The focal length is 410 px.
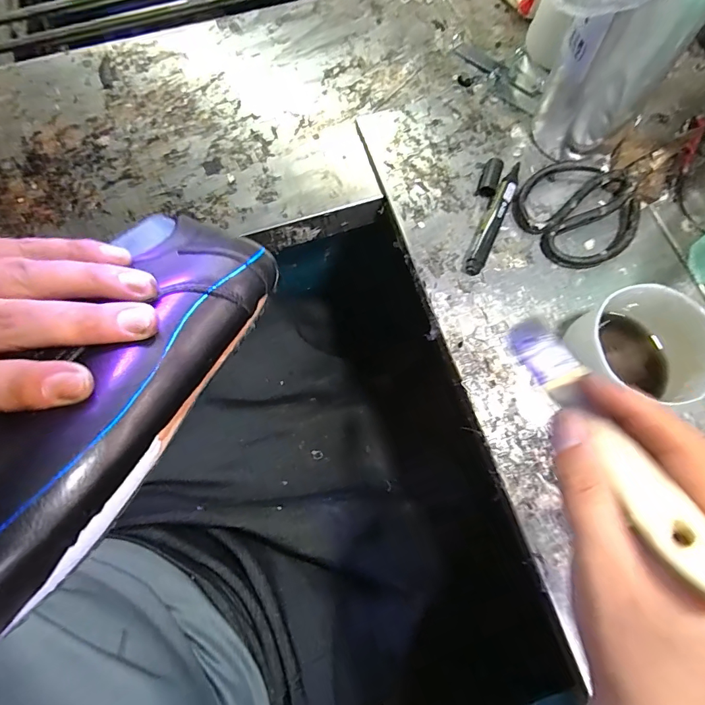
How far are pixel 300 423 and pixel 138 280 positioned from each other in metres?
0.365

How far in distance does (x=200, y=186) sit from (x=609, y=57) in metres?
0.382

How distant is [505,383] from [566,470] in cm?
18.5

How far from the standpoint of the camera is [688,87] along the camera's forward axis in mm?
441

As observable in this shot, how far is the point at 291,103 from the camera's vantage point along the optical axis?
17.48 inches

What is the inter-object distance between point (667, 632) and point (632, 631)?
0.011m

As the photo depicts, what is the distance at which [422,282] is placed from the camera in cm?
38.2

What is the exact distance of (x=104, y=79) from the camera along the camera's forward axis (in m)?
0.463

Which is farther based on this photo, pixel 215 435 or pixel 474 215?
pixel 215 435

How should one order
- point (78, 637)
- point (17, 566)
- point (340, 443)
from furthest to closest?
1. point (340, 443)
2. point (78, 637)
3. point (17, 566)

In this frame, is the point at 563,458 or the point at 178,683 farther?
the point at 178,683

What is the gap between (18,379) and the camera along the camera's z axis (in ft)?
0.502

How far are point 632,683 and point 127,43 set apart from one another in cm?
69.2

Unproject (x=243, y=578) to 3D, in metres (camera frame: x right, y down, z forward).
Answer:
(-0.108, 0.224, 0.409)

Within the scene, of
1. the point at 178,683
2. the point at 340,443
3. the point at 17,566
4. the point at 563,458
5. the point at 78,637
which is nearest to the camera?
the point at 17,566

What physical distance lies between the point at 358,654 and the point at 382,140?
0.528 meters

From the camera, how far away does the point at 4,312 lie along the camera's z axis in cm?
16.7

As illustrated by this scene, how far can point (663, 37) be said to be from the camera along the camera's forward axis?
0.993 ft

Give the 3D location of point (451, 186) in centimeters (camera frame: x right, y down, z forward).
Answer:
(9.8, -16.5, 40.9)

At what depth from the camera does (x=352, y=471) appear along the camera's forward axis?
547 millimetres

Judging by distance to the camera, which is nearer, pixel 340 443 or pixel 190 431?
pixel 190 431

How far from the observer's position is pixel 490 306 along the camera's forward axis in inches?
14.72

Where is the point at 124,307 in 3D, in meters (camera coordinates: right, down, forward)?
(-0.101, -0.020, 0.184)
